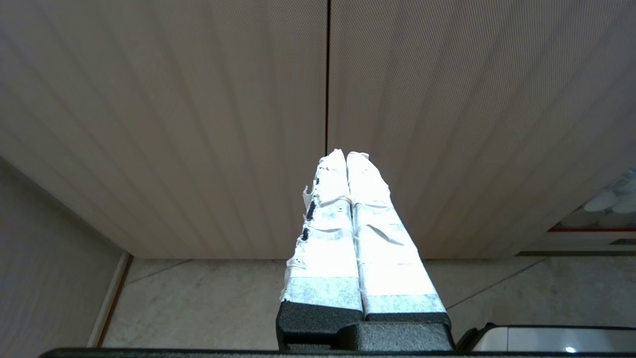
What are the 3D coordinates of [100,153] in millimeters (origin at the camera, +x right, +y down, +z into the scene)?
(-275, -36, 404)

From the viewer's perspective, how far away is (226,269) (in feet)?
2.45

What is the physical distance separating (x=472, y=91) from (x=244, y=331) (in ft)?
2.00

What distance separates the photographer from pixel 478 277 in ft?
2.41

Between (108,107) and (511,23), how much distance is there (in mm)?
388

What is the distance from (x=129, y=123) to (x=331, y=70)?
0.764 feet

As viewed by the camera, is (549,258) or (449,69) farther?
(549,258)

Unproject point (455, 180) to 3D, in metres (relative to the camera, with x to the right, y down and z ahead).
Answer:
(0.189, -0.004, 0.450)

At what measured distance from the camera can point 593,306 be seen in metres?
0.70

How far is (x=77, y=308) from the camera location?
605 mm

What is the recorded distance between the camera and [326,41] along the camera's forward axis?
0.898ft

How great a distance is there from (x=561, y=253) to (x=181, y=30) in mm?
895

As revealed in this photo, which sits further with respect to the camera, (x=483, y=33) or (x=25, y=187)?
(x=25, y=187)

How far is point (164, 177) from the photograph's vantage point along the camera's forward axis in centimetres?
44.4

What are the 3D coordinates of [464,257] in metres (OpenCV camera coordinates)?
(0.316, 0.161, 0.703)

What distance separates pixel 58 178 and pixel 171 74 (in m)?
0.29

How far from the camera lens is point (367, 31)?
266mm

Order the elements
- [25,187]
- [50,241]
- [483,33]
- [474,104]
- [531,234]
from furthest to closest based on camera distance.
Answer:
[531,234], [50,241], [25,187], [474,104], [483,33]

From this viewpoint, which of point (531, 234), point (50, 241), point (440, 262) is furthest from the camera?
point (440, 262)

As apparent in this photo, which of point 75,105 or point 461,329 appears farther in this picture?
point 461,329

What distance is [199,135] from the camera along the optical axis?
0.37 metres

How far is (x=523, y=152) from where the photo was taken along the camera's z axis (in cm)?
40.1

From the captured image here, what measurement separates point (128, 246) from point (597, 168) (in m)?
0.81
